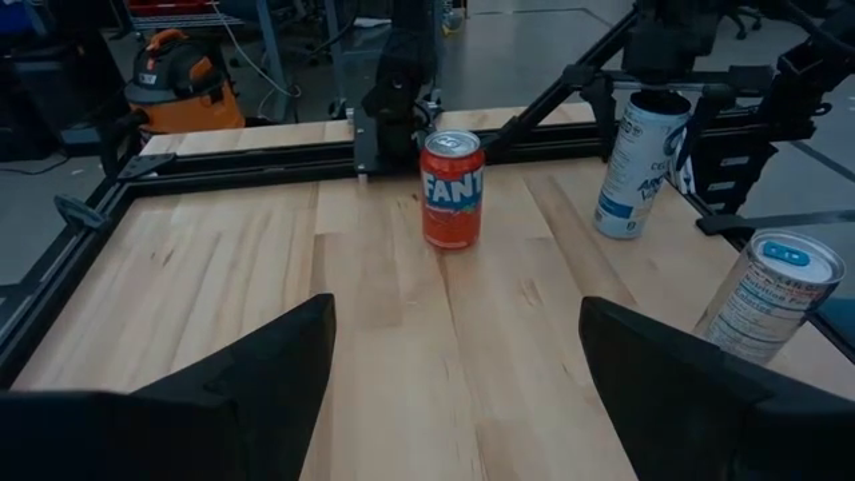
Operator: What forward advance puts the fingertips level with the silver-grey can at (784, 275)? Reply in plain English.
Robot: The forward distance from the fingertips along the approach axis to the silver-grey can at (784, 275) is 15.4 centimeters.
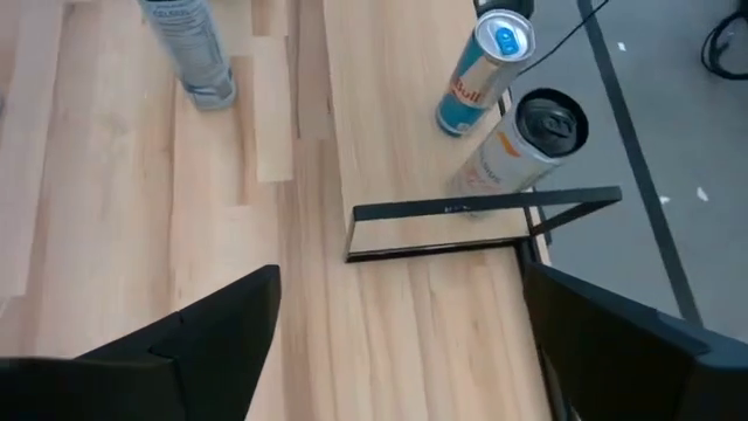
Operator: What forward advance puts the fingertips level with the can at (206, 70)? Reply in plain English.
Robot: The forward distance from the fingertips along the approach axis to the can at (206, 70) is 32.3 centimeters.
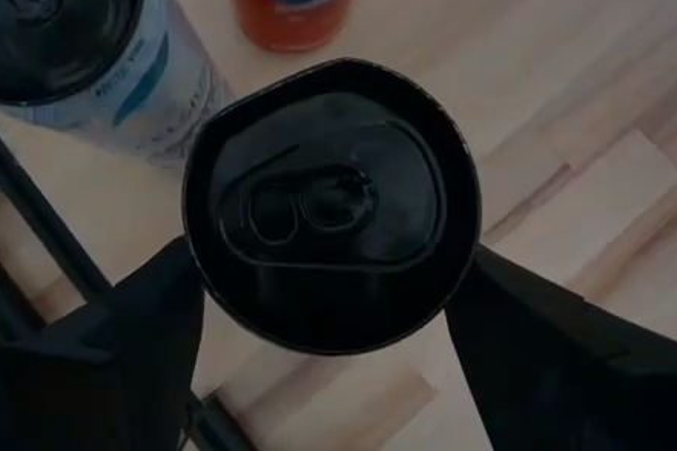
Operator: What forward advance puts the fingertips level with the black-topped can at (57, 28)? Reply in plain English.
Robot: The forward distance from the fingertips along the approach axis to the black-topped can at (57, 28) is 2.4 centimeters.
